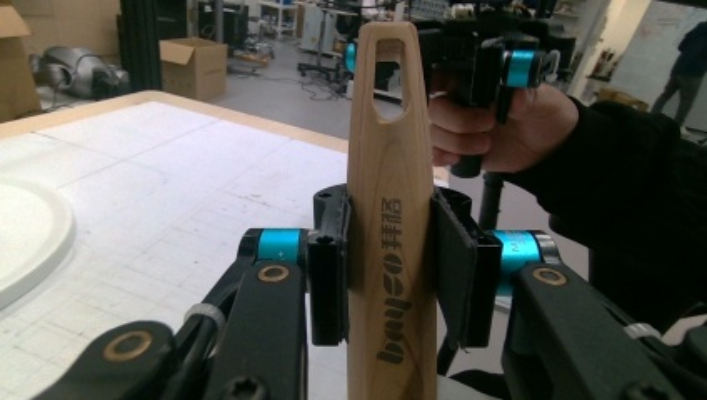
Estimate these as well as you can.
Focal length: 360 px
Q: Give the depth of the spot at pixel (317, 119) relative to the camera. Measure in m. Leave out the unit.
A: 2.702
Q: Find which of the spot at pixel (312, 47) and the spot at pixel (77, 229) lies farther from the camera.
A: spot at pixel (312, 47)
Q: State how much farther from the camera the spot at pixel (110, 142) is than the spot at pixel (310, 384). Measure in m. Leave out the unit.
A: 0.226
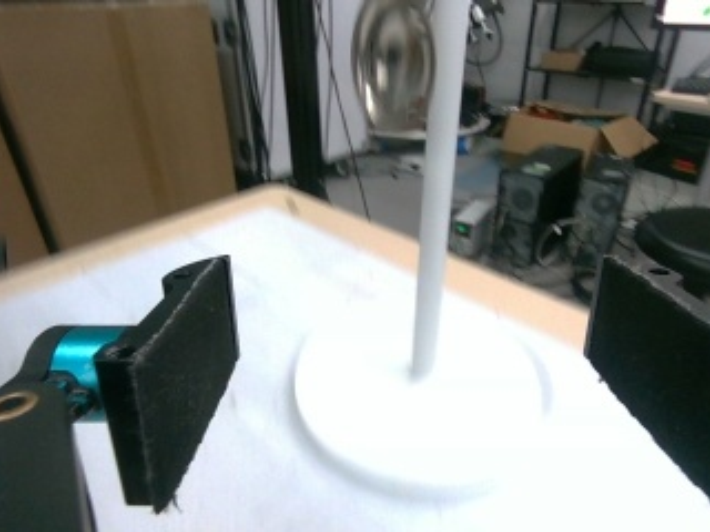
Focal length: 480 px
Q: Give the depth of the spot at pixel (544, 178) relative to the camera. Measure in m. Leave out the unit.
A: 1.620
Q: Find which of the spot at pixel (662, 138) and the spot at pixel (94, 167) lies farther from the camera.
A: spot at pixel (662, 138)
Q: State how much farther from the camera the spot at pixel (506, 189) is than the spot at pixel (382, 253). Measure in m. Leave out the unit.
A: 1.111
